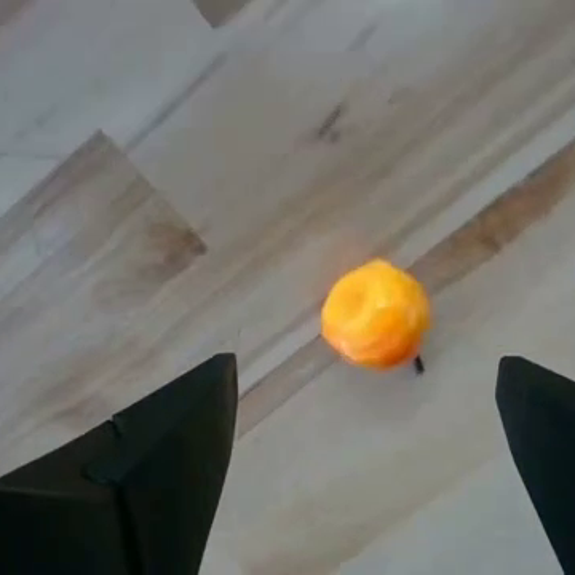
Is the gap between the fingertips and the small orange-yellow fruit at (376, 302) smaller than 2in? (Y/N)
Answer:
Y
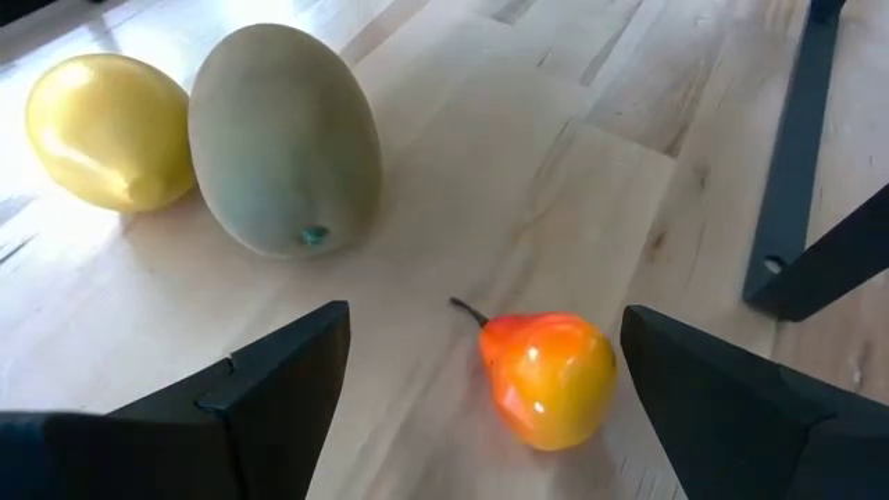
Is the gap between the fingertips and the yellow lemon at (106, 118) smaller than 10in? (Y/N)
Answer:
Y
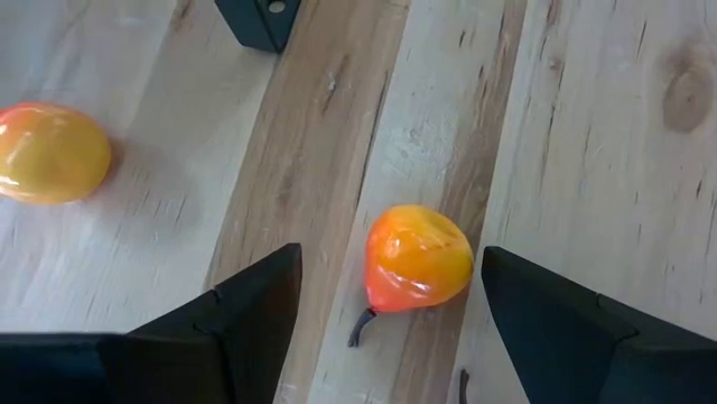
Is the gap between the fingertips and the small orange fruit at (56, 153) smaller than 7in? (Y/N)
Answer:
Y
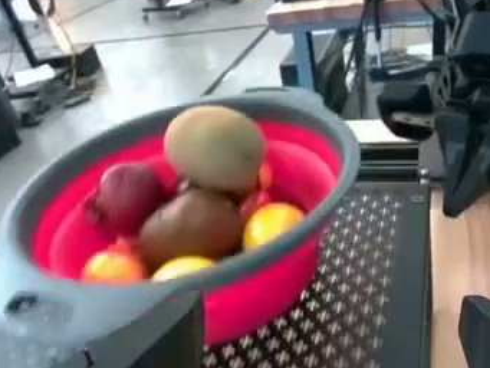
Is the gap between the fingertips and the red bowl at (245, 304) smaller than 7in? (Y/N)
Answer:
Y
